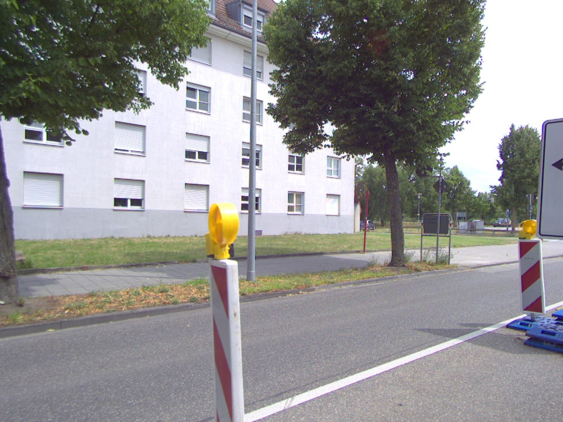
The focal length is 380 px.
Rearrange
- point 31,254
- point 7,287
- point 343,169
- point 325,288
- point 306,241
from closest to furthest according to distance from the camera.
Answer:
point 7,287 < point 325,288 < point 31,254 < point 306,241 < point 343,169

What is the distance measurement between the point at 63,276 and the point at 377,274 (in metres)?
7.69

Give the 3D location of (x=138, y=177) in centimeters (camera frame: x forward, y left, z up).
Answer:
(1903, 735, 165)

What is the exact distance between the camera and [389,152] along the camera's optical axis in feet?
38.4

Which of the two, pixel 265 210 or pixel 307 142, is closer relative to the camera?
pixel 307 142

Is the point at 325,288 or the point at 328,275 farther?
the point at 328,275

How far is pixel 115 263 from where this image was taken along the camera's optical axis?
9643 millimetres

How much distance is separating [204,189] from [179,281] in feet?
45.8

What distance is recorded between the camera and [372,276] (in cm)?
978

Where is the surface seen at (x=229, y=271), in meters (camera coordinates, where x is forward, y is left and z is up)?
(9.59, 1.35, -1.49)

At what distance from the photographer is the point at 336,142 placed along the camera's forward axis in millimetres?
12112

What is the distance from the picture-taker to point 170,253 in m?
11.9

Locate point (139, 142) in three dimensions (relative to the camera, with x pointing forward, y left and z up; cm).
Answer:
(1908, 730, 336)

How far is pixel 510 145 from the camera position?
42518 mm

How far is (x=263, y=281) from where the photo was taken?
8.36m

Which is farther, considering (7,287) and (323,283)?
(323,283)

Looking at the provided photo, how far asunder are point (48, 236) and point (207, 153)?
29.9ft

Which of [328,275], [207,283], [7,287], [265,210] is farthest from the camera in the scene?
[265,210]

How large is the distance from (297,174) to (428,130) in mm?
15176

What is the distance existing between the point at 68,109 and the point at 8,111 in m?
0.85

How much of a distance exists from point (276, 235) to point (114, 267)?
11719 millimetres

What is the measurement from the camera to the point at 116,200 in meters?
18.6

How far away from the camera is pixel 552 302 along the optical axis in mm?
7292
